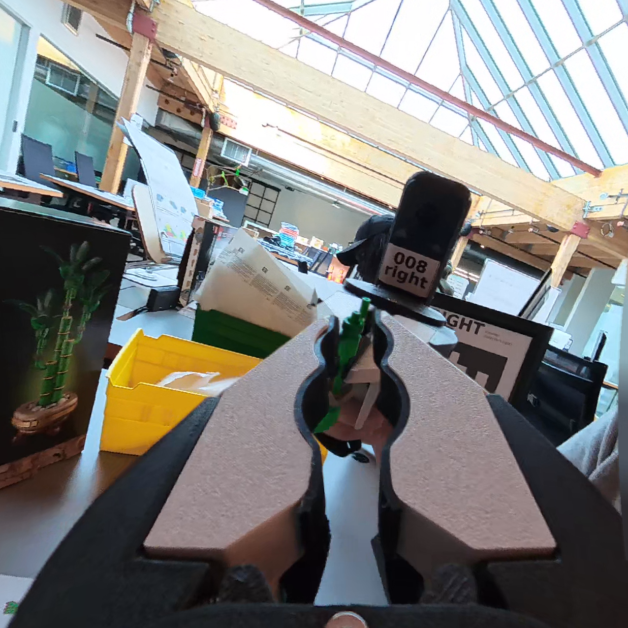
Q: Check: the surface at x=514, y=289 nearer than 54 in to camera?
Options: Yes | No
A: No
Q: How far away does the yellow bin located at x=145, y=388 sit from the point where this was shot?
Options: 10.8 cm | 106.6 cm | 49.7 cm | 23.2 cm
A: 49.7 cm
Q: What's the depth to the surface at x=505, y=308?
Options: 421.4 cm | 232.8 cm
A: 232.8 cm
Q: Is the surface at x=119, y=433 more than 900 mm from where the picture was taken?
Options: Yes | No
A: No
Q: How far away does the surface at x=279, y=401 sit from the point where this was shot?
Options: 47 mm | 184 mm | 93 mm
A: 93 mm
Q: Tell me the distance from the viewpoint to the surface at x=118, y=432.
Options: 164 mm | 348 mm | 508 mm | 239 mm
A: 508 mm
